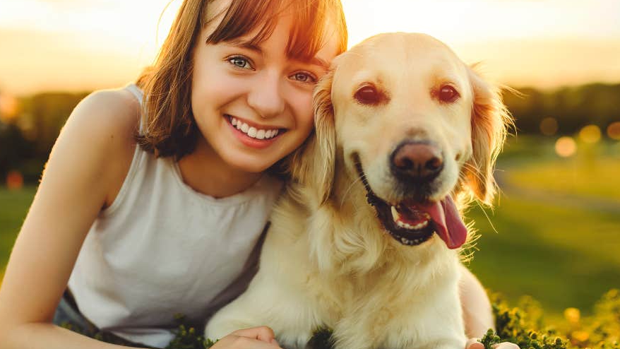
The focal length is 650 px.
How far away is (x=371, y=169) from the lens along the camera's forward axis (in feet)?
7.48

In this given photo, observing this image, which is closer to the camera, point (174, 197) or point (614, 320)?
point (174, 197)

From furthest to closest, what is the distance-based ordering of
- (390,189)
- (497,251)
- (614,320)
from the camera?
(497,251)
(614,320)
(390,189)

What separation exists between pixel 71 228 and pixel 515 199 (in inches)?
916

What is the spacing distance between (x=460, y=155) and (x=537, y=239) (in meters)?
15.5

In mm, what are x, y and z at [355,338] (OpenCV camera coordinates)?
(170, 619, 2494)

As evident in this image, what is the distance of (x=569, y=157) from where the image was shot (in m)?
33.6

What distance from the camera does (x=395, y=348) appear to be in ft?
8.29

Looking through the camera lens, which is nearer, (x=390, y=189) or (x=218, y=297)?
(x=390, y=189)

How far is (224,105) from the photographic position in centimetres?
251

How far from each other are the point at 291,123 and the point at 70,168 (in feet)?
2.91

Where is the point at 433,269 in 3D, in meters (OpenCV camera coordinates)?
(0.47, 0.37, 2.57)

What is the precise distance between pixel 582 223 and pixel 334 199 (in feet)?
57.9

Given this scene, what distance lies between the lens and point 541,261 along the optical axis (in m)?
14.5

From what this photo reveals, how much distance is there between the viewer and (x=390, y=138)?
2.24m

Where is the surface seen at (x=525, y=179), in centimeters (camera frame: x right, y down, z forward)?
(979, 21, 3094)

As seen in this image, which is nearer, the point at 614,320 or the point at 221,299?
the point at 221,299

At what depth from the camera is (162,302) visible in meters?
2.91

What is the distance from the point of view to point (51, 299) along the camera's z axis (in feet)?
8.07

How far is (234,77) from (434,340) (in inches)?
49.4

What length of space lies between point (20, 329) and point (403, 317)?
1.45m

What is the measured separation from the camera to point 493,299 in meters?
3.96

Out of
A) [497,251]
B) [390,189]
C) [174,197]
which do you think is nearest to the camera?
[390,189]
